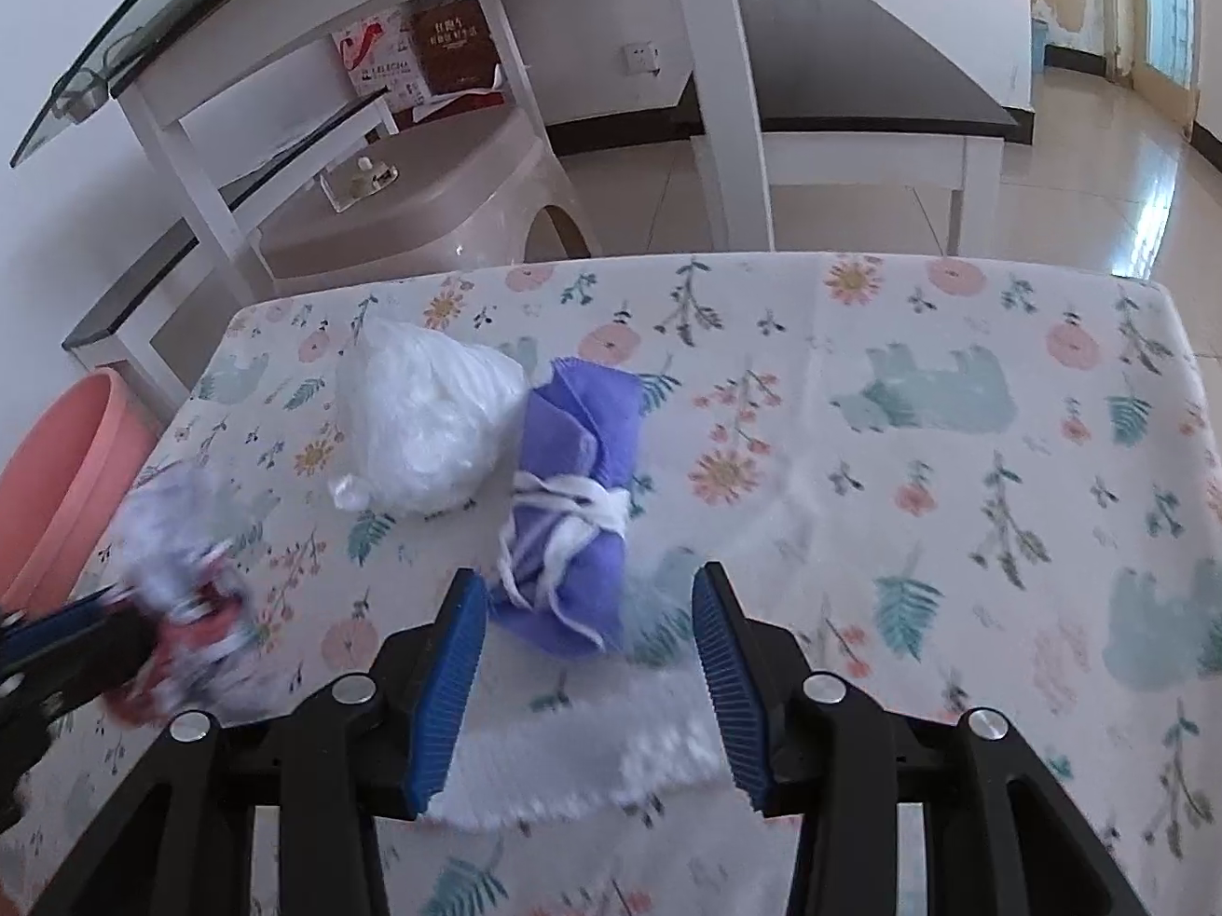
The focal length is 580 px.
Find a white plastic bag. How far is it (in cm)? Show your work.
Location: (432, 409)
Opposite edges: (406, 512), (443, 334)
Apparent span = sqrt((443 - 406)^2 + (512 - 334)^2) = 182 px
Actual span: about 5.6 cm
Depth = focal length * actual span / apparent span = 580 * 5.6 / 182 = 17.8 cm
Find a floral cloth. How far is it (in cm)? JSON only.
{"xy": [955, 471], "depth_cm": 14.7}
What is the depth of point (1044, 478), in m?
0.134
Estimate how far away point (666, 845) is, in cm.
10.9
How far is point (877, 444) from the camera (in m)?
0.162
